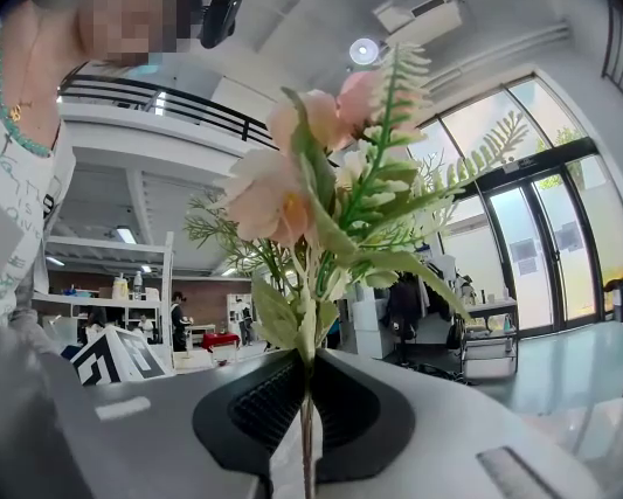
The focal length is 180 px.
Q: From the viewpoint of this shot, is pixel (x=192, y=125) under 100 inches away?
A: yes
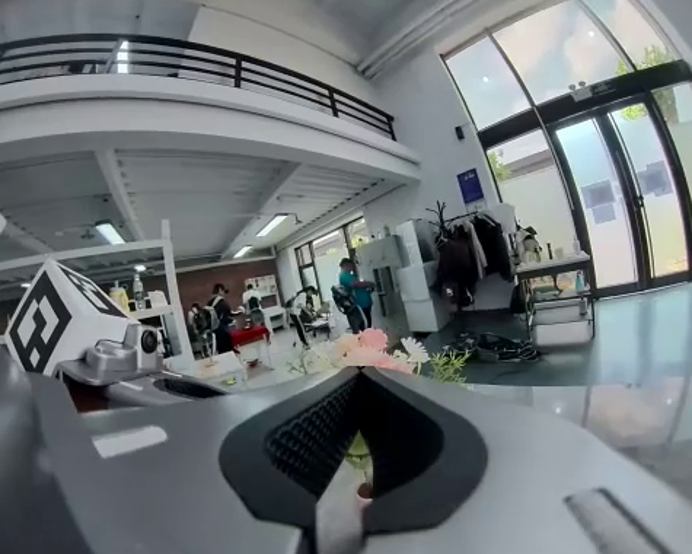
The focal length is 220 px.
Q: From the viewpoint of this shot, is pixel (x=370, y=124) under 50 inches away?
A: no
